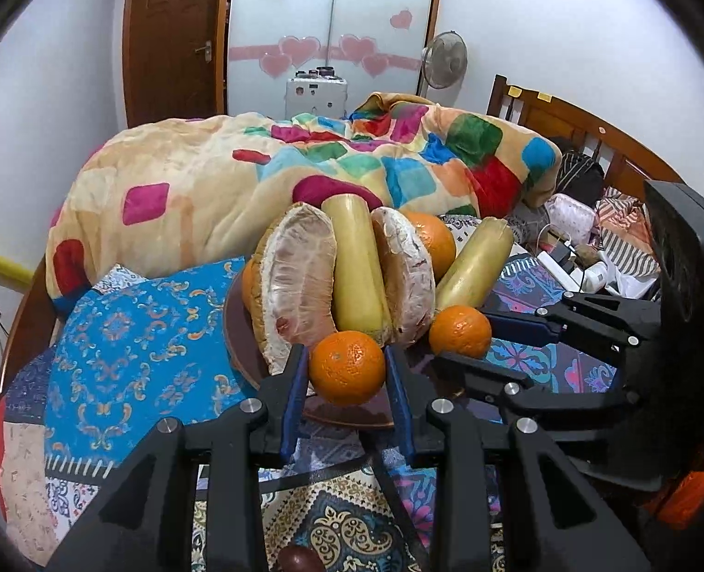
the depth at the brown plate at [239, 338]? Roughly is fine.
17 cm.
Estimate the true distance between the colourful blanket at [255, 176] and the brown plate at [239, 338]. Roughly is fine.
38 cm.
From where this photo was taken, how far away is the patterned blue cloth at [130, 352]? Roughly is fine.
17 cm.
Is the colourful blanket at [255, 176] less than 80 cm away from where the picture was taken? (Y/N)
Y.
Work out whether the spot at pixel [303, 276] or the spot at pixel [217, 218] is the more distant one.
The spot at pixel [217, 218].
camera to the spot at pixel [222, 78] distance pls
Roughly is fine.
131 cm.
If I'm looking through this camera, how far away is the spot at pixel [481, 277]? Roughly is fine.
19 cm.
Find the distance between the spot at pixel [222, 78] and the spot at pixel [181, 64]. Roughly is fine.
76 cm.
